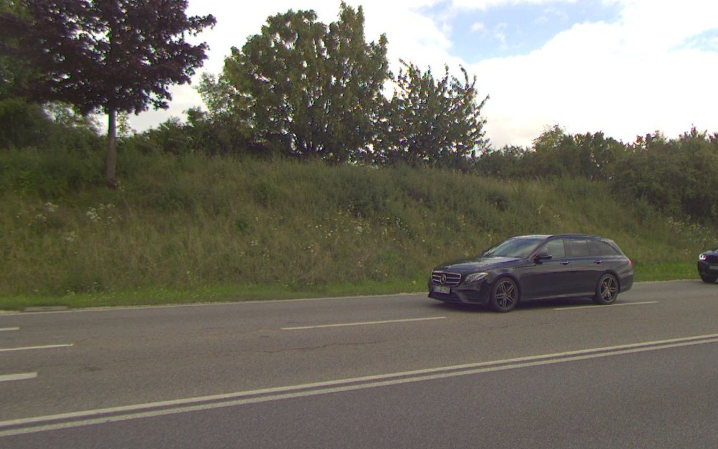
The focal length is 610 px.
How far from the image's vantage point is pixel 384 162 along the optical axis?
30105 mm

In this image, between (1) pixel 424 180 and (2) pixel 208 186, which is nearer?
(2) pixel 208 186

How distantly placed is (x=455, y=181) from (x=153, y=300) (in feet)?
49.6

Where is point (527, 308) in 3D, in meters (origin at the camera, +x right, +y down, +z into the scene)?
(3.17, 1.52, 11.36)

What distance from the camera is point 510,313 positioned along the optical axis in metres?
10.9

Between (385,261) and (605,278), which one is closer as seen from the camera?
(605,278)

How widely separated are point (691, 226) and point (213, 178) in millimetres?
22868

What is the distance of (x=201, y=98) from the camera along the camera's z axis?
27.4 m

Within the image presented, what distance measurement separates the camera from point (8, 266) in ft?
49.0

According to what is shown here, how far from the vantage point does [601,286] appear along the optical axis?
13047mm

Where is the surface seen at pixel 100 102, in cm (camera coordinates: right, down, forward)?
(-767, -347, 1843)

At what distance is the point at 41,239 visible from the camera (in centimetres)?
1606

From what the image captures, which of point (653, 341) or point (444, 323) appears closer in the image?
point (653, 341)

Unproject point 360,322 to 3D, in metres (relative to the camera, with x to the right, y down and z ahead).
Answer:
(0.04, 1.47, 9.63)

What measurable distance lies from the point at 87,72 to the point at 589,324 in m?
15.6

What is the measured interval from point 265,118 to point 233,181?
6.54 meters

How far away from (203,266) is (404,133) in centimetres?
1693

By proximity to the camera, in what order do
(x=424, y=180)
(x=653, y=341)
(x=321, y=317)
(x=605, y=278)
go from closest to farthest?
(x=653, y=341) → (x=321, y=317) → (x=605, y=278) → (x=424, y=180)

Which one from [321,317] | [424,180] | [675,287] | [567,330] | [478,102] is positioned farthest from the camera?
[478,102]

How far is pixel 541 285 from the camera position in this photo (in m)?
12.2

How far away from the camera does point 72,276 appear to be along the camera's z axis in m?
14.7

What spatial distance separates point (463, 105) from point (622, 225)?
9.59 metres

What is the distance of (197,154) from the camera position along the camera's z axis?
22.5 meters
